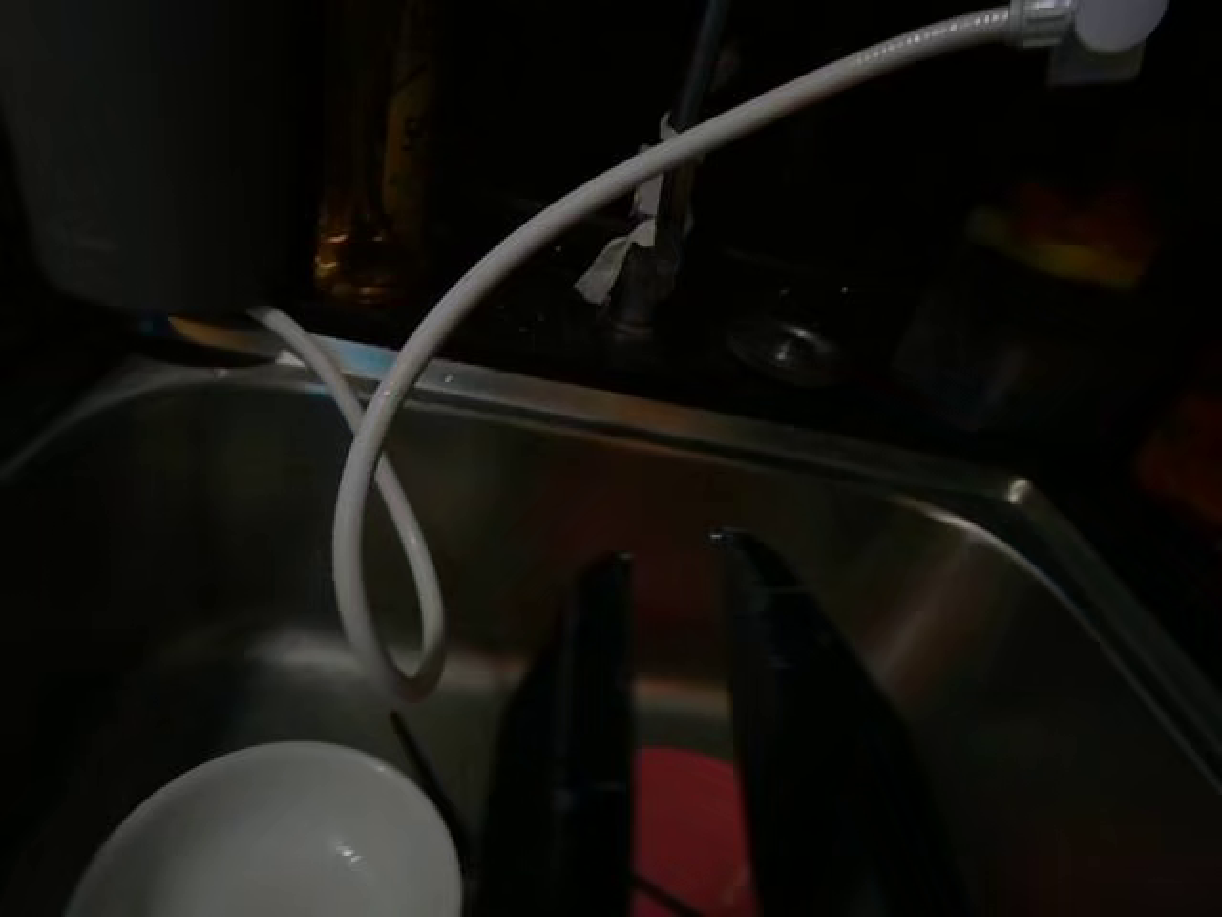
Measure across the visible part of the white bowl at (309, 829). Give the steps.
True size ≈ 14.0 cm
Edges: (115, 829), (445, 829)
Size in the image = 445 - 115 = 330 px
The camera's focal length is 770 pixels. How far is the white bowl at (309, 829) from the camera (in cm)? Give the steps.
Depth = focal length * true size / size in the image = 770 * 14.0 / 330 = 32.7 cm
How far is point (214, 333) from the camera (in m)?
0.380
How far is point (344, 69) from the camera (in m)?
0.348
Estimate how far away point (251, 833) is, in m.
0.347
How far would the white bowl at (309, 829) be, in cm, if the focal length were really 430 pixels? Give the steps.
Depth = focal length * true size / size in the image = 430 * 14.0 / 330 = 18.2 cm
